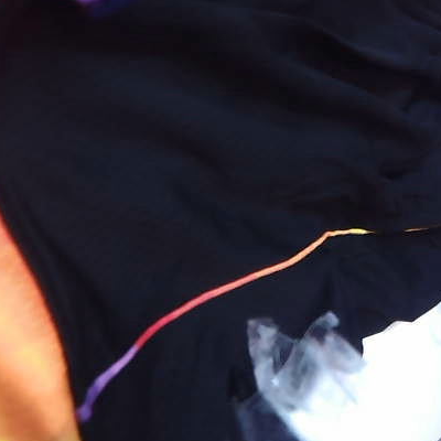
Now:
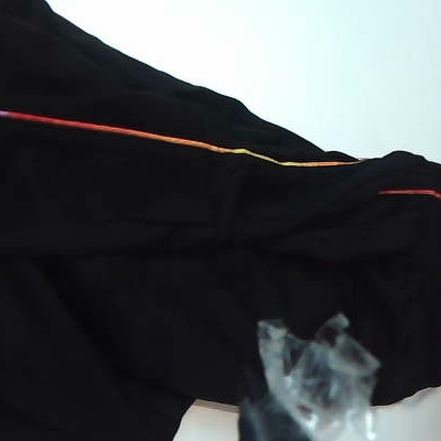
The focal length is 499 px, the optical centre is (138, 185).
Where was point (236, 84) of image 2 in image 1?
out of view
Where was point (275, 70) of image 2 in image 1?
out of view
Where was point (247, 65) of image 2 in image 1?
out of view
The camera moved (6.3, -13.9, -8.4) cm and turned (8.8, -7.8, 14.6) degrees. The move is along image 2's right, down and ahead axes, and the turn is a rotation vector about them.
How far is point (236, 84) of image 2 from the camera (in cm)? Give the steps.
In image 1: out of view, so can't triangulate
Estimated depth ≈ 36.0 cm
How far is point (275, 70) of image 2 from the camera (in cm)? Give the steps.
In image 1: out of view, so can't triangulate
Estimated depth ≈ 38.8 cm
